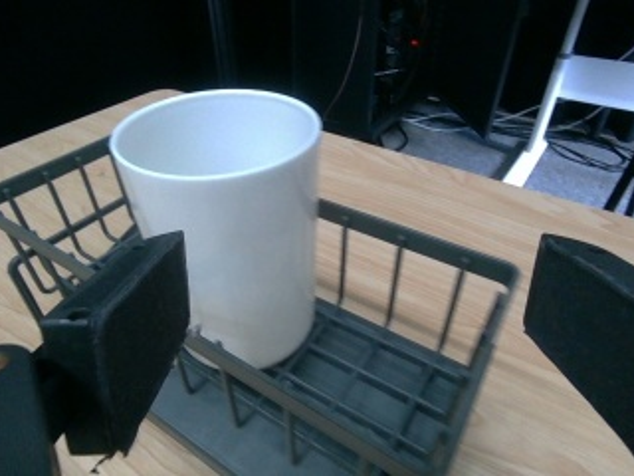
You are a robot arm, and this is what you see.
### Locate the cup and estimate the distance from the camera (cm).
x=222, y=221, 13.1 centimeters

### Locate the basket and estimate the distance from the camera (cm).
x=411, y=288, 29.6 centimeters

